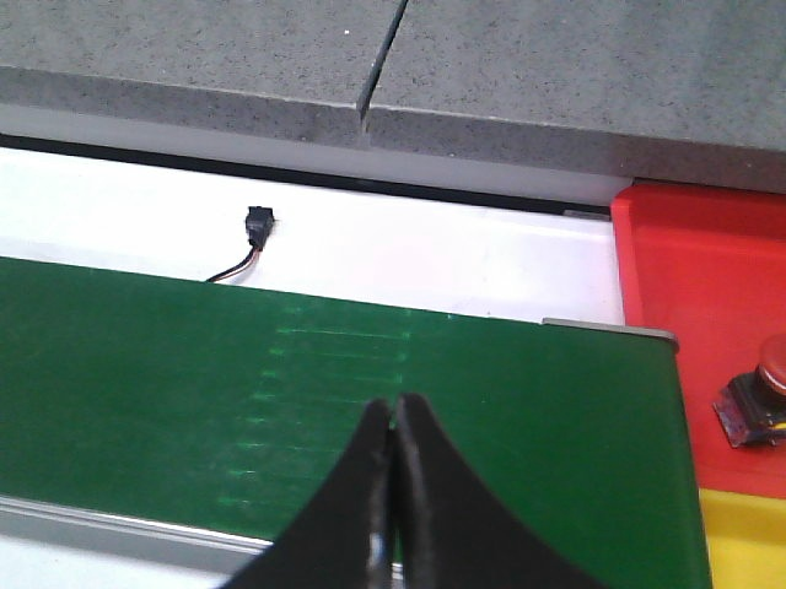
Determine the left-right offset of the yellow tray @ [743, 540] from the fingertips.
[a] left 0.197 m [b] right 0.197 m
[b] right 0.197 m
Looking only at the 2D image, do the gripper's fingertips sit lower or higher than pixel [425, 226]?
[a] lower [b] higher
[a] lower
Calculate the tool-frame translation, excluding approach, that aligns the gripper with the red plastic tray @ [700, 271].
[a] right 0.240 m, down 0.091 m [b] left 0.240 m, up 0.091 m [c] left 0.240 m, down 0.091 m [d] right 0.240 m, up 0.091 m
[a] right 0.240 m, down 0.091 m
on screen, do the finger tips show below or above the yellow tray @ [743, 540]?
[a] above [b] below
[a] above
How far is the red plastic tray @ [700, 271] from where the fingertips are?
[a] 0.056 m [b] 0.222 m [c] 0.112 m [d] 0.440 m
[d] 0.440 m
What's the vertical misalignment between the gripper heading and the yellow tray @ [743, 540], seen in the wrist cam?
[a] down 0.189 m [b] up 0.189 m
[a] down 0.189 m
